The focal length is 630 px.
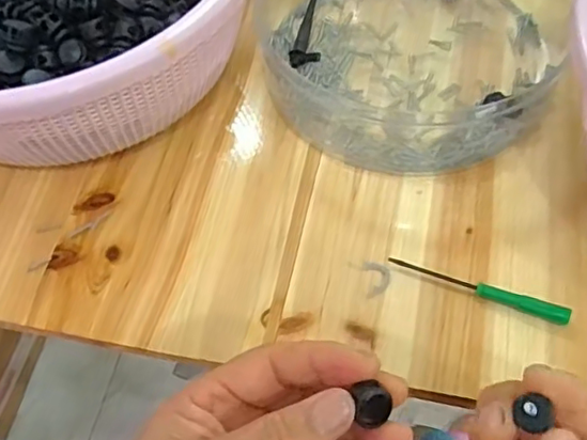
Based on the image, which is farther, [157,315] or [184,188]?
[184,188]

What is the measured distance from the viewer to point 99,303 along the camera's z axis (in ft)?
1.164

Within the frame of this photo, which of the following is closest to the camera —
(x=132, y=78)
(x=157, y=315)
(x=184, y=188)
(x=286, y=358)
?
(x=286, y=358)

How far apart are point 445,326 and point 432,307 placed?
1.3 centimetres

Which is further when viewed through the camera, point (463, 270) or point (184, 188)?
point (184, 188)

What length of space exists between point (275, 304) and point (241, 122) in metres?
0.134

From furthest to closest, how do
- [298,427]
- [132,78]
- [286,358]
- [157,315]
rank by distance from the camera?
[157,315]
[132,78]
[286,358]
[298,427]

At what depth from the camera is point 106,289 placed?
0.359m

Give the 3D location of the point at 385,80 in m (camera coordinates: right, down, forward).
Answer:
(0.061, -0.093, 0.421)

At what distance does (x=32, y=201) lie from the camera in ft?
1.294

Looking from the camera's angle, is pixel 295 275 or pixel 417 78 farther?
pixel 417 78

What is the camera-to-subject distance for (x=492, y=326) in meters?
0.330

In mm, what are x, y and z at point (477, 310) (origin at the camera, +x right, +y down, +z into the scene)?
(99, 49, 336)

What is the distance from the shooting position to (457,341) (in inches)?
12.86

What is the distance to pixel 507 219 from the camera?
0.366 m

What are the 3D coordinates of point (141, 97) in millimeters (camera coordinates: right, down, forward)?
(-82, -66, 346)

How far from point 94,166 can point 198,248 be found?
0.308 ft

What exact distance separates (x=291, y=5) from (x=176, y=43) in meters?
0.180

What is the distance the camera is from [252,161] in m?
0.398

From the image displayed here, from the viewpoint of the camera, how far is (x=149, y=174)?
399 millimetres

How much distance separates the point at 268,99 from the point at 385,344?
18.7 centimetres

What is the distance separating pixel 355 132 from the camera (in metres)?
0.403

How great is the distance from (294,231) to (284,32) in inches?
6.37
